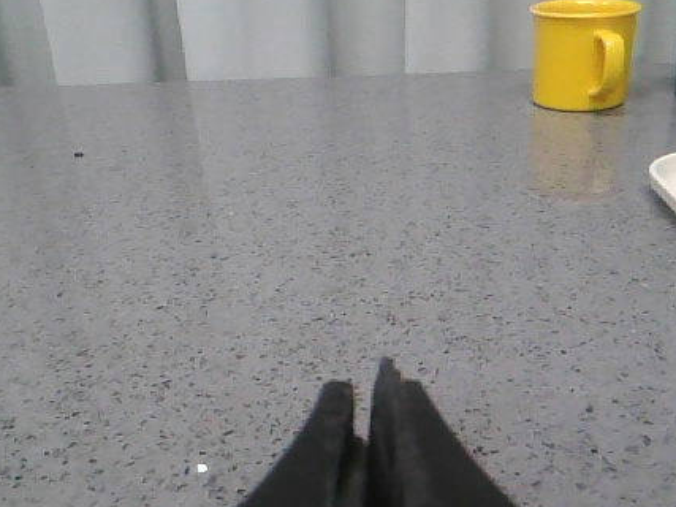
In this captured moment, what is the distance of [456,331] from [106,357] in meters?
0.130

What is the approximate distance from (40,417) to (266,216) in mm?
177

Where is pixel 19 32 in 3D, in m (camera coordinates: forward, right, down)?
(0.724, -0.286, -0.199)

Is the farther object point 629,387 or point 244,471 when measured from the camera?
point 629,387

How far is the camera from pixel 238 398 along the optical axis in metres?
0.261

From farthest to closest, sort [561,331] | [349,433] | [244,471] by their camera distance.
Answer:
[561,331]
[244,471]
[349,433]

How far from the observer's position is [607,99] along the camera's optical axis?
54.8 centimetres

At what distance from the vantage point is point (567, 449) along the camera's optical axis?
0.224 m

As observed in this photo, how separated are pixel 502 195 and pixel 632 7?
23.7cm

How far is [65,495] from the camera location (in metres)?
0.225

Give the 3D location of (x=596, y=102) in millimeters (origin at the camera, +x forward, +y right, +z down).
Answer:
(549, 184, -108)

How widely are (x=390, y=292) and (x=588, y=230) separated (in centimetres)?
11.1

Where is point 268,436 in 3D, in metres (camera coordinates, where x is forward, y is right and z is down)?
(0.242, -0.021, 0.057)

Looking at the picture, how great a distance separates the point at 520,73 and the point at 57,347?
1.658ft

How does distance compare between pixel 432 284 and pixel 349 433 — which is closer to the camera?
pixel 349 433

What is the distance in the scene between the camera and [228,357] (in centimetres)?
28.5

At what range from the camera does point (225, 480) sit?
22.5 cm

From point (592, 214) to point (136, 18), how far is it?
0.481m

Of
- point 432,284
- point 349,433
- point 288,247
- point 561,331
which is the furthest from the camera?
point 288,247

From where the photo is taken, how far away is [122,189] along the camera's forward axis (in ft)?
1.514

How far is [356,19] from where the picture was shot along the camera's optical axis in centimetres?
70.8

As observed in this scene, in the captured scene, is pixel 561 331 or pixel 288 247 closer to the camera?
pixel 561 331

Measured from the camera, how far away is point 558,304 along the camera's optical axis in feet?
0.992
